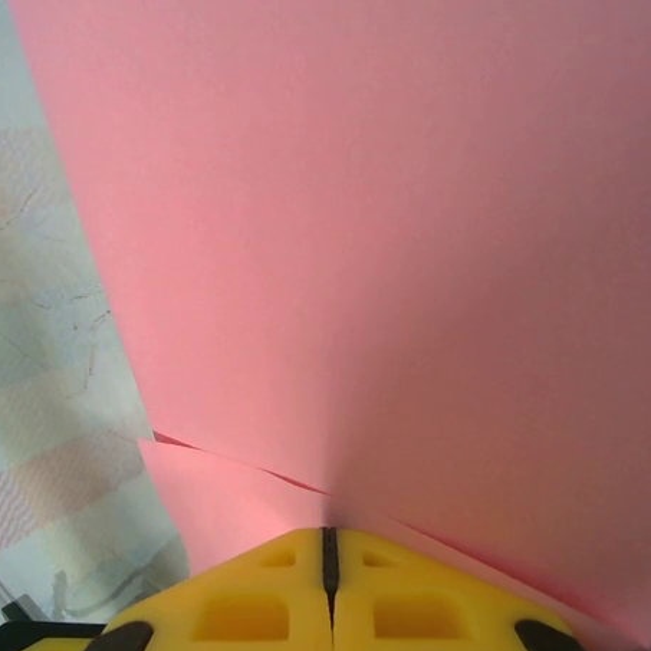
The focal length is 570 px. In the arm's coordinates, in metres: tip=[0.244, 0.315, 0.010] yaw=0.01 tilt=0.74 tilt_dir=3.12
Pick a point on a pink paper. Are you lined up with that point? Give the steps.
Pink paper: pixel (226, 506)
Where the gripper would land if lowered vertically: (341, 552)
Error right in the image ≈ -0.033 m
Error up in the image ≈ -0.009 m (measured parallel to the ground, though from here the point appears above the landing spot)
Image right, in the arm's axes = (cos(yaw), sin(yaw)) = (cos(0.01), sin(0.01)) = (1.000, 0.010)
Image up, in the arm's axes = (-sin(yaw), cos(yaw)) = (-0.010, 1.000)
Move = error right × image right + error up × image up = -0.033 × (1.000, 0.010) + (-0.009) × (-0.010, 1.000) = (-0.033, -0.009) m
New position = tip + move = (0.244, 0.315) + (-0.033, -0.009) = (0.211, 0.306) m
Distance to move = √((-0.033)² + (-0.009)²) = 0.034 m
Lined up (within 0.02 m)? 0.034 ≥ 0.02, so no
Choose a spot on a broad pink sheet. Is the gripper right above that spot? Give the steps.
Broad pink sheet: pixel (411, 240)
Where the gripper would land if lowered vertically: (341, 552)
Error right in the image ≈ 0.012 m
Error up in the image ≈ 0.056 m
Image right, in the arm's axes = (cos(yaw), sin(yaw)) = (cos(0.01), sin(0.01)) = (1.000, 0.010)
Image up, in the arm's axes = (-sin(yaw), cos(yaw)) = (-0.010, 1.000)
Move = error right × image right + error up × image up = 0.012 × (1.000, 0.010) + 0.056 × (-0.010, 1.000) = (0.011, 0.056) m
New position = tip + move = (0.244, 0.315) + (0.011, 0.056) = (0.255, 0.371) m
Distance to move = √(0.011² + 0.056²) = 0.057 m
Lined up (within 0.02 m)? 0.057 ≥ 0.02, so no
